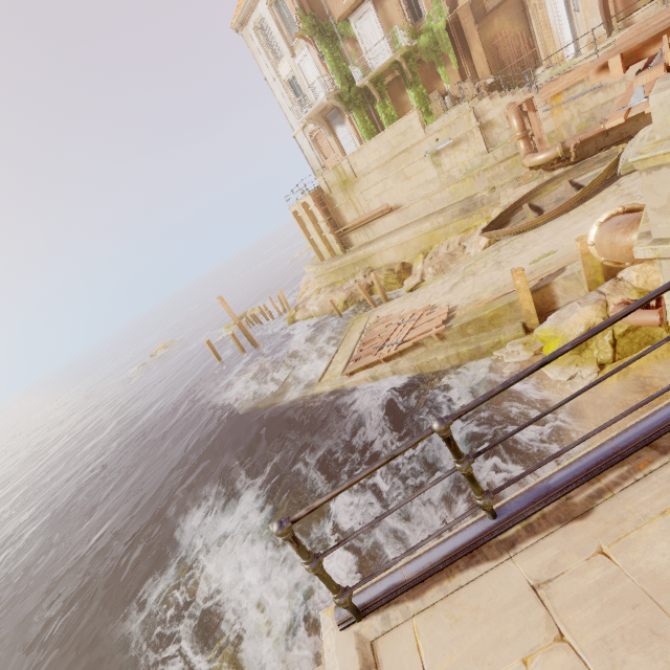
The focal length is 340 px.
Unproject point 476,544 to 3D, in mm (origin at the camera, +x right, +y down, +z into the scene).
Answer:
(970, 1435, 2291)

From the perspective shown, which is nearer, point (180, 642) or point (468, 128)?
point (180, 642)

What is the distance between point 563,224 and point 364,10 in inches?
774

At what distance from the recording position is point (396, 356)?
13.9 metres

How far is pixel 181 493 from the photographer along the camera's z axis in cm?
1684

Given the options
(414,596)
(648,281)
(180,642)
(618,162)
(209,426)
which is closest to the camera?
(414,596)

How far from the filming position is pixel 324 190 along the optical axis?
80.0 ft

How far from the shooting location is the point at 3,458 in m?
58.7

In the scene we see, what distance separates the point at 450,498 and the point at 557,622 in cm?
754

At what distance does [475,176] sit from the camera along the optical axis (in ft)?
62.2

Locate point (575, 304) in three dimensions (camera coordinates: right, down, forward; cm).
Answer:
(684, -88, 954)

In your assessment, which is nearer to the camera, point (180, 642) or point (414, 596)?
point (414, 596)

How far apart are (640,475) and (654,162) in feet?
6.87

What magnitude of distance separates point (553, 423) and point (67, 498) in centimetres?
3180

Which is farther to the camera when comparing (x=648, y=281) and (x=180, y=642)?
(x=180, y=642)

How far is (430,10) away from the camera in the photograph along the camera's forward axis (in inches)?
793

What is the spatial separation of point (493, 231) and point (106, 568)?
22.7 meters

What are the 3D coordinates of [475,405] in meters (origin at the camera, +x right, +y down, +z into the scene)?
(0.85, 0.43, 2.03)

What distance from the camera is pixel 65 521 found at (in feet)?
70.8

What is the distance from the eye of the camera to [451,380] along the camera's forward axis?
40.5 ft

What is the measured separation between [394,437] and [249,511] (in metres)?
6.17

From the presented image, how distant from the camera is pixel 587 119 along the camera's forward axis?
13508mm

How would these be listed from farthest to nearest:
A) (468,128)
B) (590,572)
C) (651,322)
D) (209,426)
(209,426) → (468,128) → (651,322) → (590,572)
